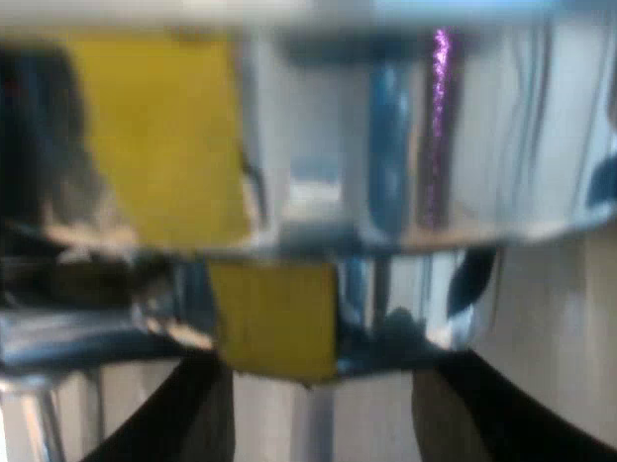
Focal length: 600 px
lens-to-spot at (337, 426) distance ... 17.0 cm
distance between the spot at (337, 426) and the spot at (97, 390) ... 7.0 cm
true distance the spot at (372, 406) to the spot at (375, 432) ... 0.8 cm
the spot at (354, 446) to the spot at (539, 336) straight line ... 5.9 cm
depth reading for the spot at (372, 406) ... 16.7 cm
depth at the spot at (539, 336) ... 16.0 cm
the spot at (375, 432) camera distance ... 16.9 cm
the spot at (97, 390) depth estimate ... 17.5 cm
